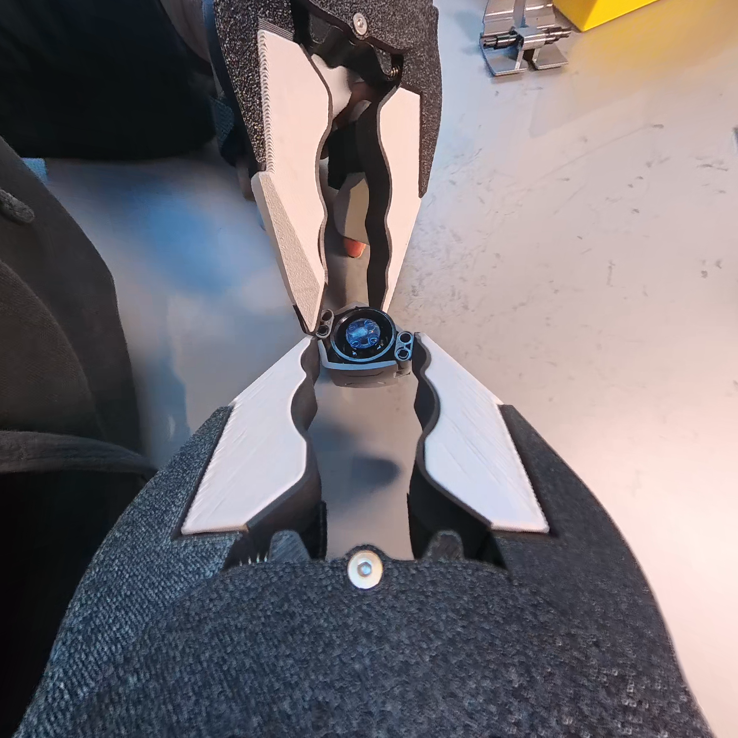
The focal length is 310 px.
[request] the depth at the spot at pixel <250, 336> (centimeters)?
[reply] Roughly 18.0 cm.
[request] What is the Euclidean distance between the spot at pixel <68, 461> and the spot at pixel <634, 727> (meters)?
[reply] About 0.150 m.
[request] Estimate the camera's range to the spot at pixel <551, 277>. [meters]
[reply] Somewhere near 0.186 m.
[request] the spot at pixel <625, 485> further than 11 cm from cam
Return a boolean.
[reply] true
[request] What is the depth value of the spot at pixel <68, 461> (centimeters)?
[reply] The spot at pixel <68, 461> sits about 10.4 cm away.
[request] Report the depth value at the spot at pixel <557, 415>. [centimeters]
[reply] Somewhere near 16.5 cm.
